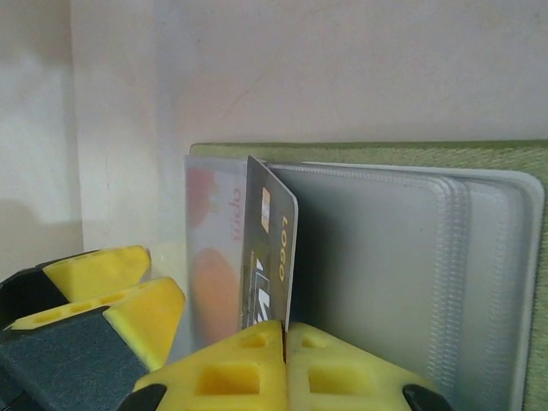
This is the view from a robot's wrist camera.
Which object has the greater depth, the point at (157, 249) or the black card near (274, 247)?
Between the black card near (274, 247) and the point at (157, 249), the one that lies farther from the camera is the point at (157, 249).
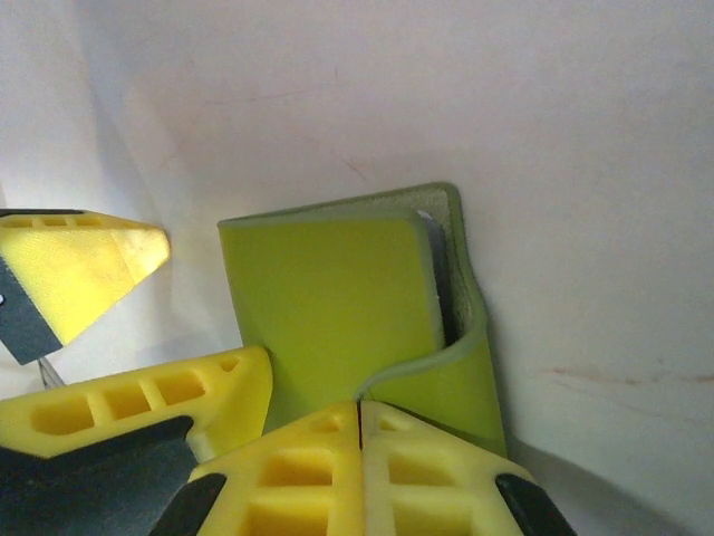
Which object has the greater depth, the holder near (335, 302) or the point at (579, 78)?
Between the point at (579, 78) and the holder near (335, 302), the one that lies farther from the camera is the holder near (335, 302).
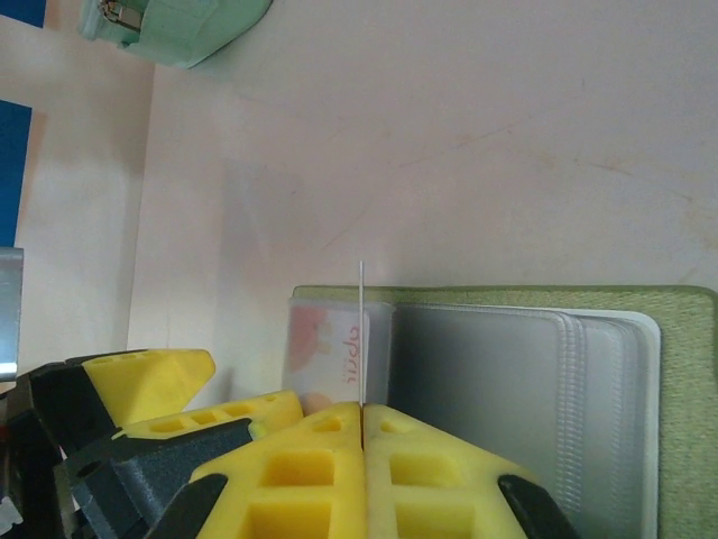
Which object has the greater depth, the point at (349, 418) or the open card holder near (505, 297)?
Between the open card holder near (505, 297) and the point at (349, 418), the one that lies farther from the camera is the open card holder near (505, 297).
